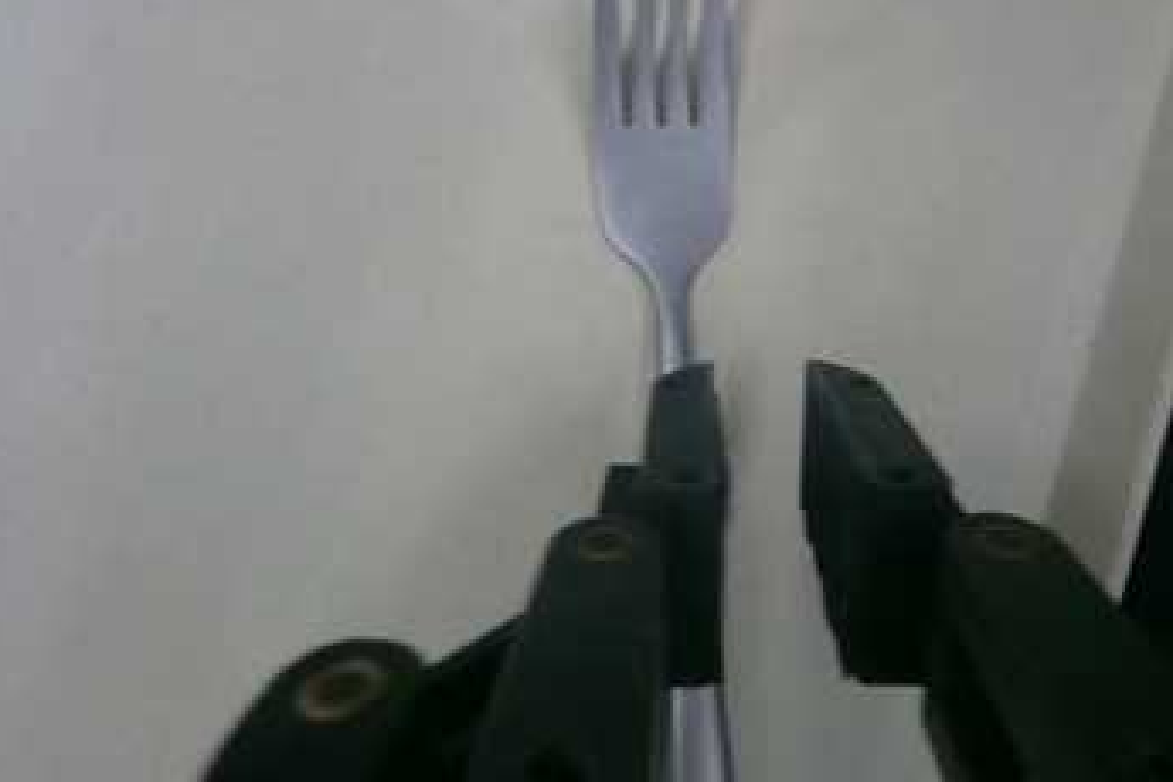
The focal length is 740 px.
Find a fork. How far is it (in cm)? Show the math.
Pixel: (661, 130)
Edge pixels: (596, 170), (729, 170)
Size in pixels = 729 - 596 = 133 px
Real size: about 2.4 cm
Distance from the camera = focal length * real size / size in pixels = 740 * 2.4 / 133 = 13.4 cm
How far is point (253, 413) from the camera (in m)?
0.12
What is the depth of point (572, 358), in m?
0.13
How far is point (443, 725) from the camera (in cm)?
6.0
